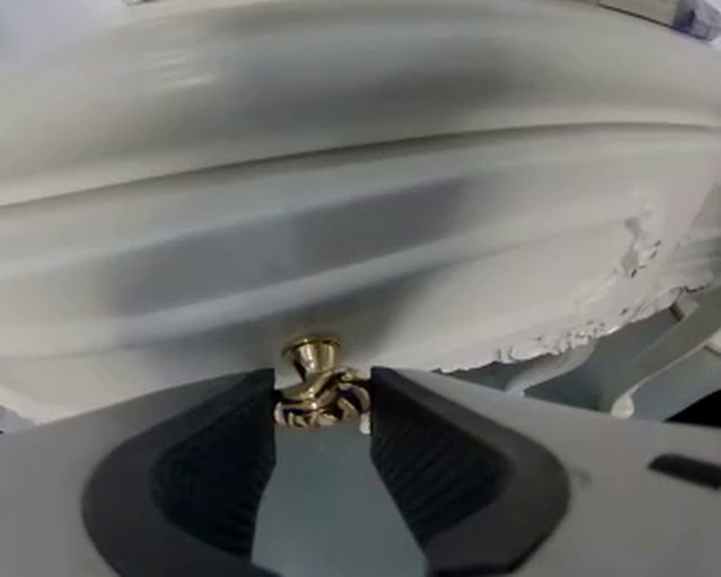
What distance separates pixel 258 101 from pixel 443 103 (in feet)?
0.164

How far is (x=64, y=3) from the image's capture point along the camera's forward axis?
234mm

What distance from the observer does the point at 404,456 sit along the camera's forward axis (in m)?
0.107

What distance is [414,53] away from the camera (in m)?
0.069

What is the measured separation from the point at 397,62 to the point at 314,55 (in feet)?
0.070

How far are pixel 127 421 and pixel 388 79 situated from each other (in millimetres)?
109

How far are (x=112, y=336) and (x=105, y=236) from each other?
0.038 meters

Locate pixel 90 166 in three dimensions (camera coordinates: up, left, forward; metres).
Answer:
(0.029, 0.071, 0.065)

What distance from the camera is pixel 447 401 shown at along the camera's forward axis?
3.62 inches

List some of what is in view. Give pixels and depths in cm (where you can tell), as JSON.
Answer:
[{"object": "drawer", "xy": [279, 253]}, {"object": "brass knob", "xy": [314, 384], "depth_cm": 11.2}]

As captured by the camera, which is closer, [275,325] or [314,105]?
[314,105]

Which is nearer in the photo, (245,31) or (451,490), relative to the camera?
(245,31)

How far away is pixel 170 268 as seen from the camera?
0.088m

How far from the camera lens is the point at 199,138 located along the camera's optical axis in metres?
0.070

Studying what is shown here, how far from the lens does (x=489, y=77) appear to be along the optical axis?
7.7 centimetres

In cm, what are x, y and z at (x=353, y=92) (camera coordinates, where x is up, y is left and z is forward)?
(4.9, 0.1, 7.2)

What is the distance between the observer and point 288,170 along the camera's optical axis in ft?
0.276

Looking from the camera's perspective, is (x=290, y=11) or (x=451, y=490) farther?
(x=451, y=490)
